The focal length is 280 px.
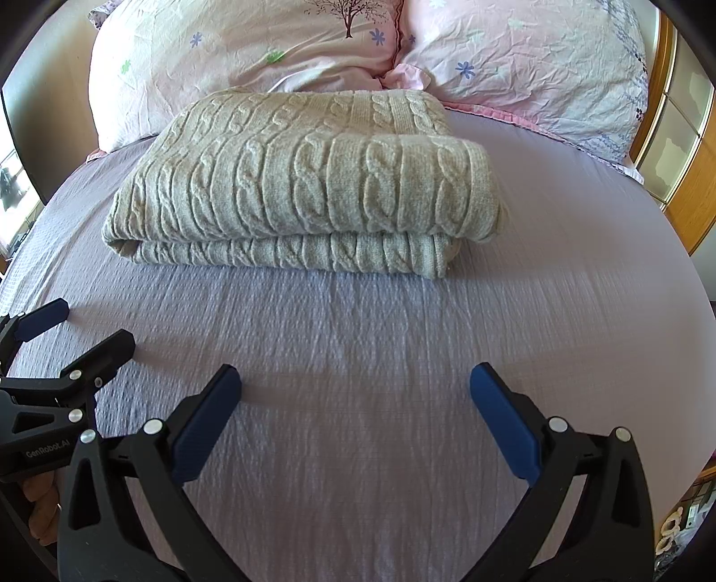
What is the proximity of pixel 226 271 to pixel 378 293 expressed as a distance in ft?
0.28

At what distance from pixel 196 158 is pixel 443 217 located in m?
0.12

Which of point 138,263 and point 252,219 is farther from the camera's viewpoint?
point 138,263

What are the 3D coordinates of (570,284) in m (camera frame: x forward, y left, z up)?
(0.141, -0.135, 0.005)

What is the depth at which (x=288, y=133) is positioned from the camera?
4.38 inches

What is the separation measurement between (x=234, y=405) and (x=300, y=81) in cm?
34.3

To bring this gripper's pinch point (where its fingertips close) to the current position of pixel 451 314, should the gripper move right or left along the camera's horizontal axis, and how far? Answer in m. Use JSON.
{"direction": "right", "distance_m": 0.043}

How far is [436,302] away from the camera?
5.23 inches

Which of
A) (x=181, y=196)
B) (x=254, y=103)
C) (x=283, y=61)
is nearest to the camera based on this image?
(x=181, y=196)

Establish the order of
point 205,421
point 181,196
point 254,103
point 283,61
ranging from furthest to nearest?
point 283,61
point 254,103
point 181,196
point 205,421

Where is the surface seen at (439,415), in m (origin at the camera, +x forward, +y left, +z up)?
(0.102, -0.032, -0.050)

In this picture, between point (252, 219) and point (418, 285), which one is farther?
point (418, 285)

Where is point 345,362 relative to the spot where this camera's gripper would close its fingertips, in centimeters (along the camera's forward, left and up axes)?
(-1.4, 0.7, 0.7)

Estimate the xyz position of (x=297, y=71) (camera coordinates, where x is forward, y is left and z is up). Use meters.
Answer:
(0.254, 0.076, 0.267)

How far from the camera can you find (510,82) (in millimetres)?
241

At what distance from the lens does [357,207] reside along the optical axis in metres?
0.11

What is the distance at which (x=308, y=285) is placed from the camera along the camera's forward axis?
13.7 centimetres

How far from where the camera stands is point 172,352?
0.11m

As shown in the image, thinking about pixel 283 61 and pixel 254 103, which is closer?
pixel 254 103

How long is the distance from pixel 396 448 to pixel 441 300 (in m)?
0.07

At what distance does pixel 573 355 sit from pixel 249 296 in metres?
0.17

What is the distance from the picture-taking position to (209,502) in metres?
0.08

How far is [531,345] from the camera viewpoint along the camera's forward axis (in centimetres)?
11.8

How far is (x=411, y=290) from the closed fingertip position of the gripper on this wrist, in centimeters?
4.5

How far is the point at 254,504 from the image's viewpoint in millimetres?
78

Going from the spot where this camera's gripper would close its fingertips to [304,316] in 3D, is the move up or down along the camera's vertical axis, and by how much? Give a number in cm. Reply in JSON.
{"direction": "up", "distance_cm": 2.5}
